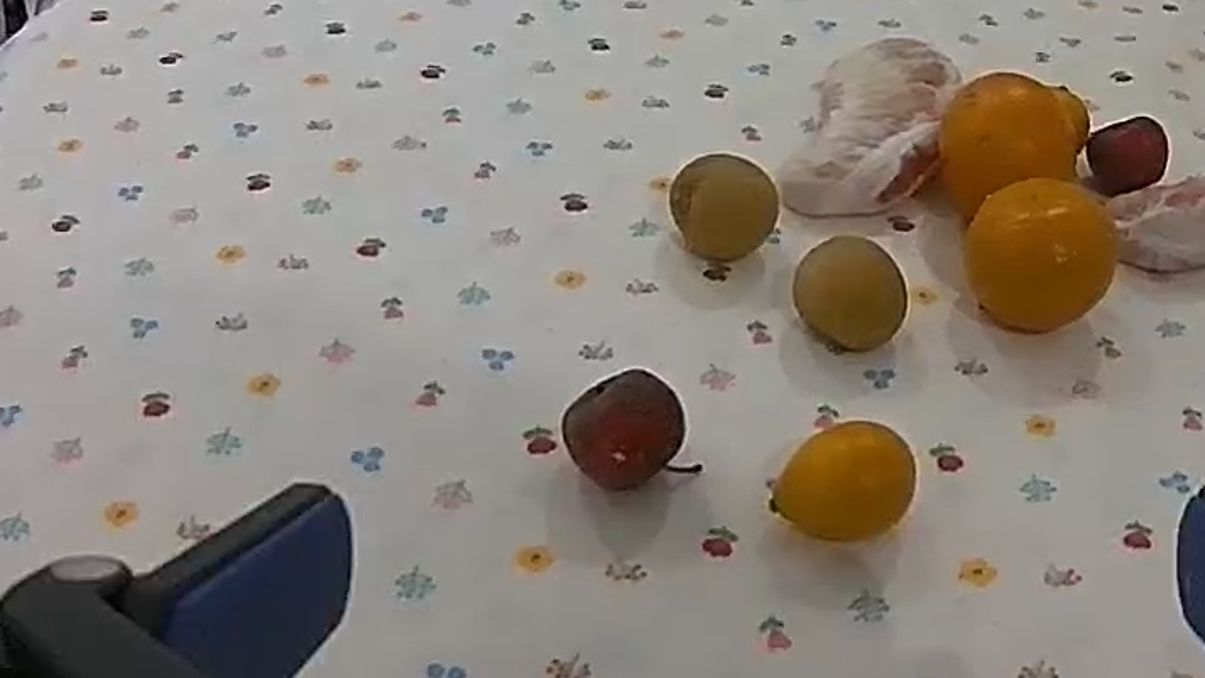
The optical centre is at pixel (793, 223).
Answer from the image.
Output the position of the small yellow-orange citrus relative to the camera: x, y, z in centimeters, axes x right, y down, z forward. (1.4, 5.6, 24.7)
